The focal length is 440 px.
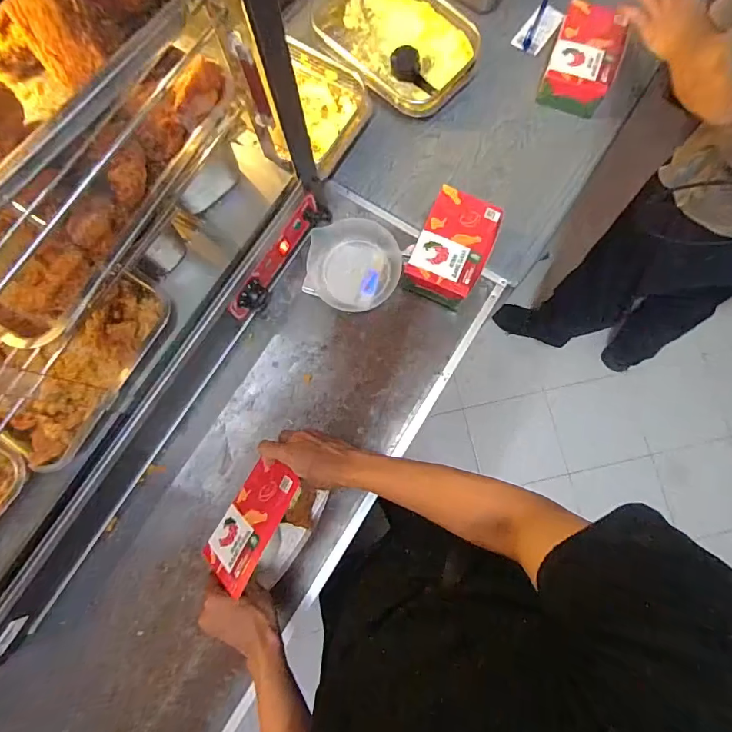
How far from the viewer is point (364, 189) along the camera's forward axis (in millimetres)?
820

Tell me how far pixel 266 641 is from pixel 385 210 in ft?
2.312

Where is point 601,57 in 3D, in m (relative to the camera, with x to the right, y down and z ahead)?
(0.423, -0.551, 0.780)

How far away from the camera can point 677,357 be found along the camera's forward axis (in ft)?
4.728

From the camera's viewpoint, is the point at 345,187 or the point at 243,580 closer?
the point at 243,580

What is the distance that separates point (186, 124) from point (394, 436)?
1.694 ft

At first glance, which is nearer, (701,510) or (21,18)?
(21,18)

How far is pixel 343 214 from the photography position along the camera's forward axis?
2.635 ft

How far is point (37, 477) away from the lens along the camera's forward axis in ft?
1.907

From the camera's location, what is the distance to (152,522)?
28.86 inches

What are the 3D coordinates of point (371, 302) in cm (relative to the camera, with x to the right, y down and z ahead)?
(1.1, -10.9, 75.6)

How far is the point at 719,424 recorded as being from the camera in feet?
4.788

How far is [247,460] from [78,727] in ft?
1.563

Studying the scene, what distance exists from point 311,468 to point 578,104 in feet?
2.620

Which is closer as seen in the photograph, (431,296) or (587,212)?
(431,296)

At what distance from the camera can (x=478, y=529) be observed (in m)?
0.460

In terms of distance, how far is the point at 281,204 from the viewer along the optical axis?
66.7 cm

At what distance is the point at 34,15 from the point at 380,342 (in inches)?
21.42

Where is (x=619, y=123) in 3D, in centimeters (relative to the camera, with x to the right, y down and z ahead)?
(48.4, -46.1, 82.5)

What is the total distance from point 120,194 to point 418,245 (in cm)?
41.8

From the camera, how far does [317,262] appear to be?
2.483ft

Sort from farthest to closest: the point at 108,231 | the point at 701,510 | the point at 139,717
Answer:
the point at 701,510
the point at 139,717
the point at 108,231

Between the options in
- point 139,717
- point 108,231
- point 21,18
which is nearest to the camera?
point 21,18
